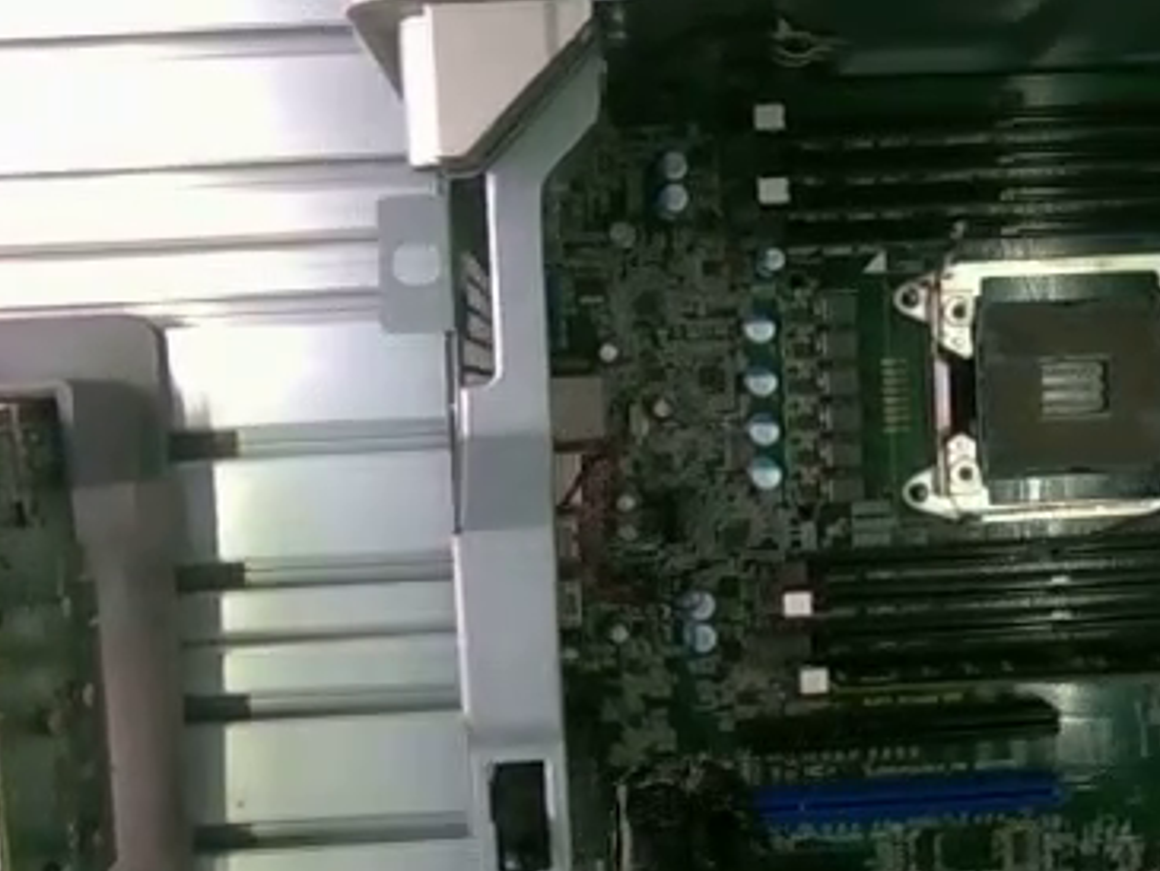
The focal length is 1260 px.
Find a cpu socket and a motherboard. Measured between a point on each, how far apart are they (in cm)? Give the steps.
Cpu socket: at (1072, 363), depth ≈ 36.0 cm
Motherboard: at (1047, 446), depth ≈ 36.0 cm
Difference across the image ≈ 2.5 cm
Depth difference = 36.0 − 36.0 = 0.0 cm
Straight-line distance = √(difference across the image² + depth difference²) = √(2.5² + 0.0²) = 2.5 cm
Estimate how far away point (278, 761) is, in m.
0.379
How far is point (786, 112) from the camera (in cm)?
34.7
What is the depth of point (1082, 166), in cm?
35.8
